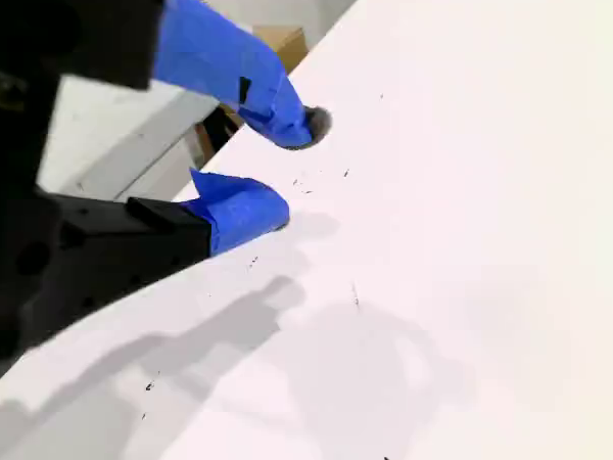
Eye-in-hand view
> What's the distance to the point at (578, 409) from the camera position?
~112 millimeters
> Which of these two is further from the camera: the point at (280, 288), the point at (466, 309)?
The point at (280, 288)
> Where along the depth axis is the point at (185, 445), counting from the camera?
~126 millimeters
> what depth is the point at (362, 448) at
~116 millimeters
> Range to the point at (510, 379)?
~122 millimeters
> What's the camera's distance to the point at (343, 434)?
~119 millimeters
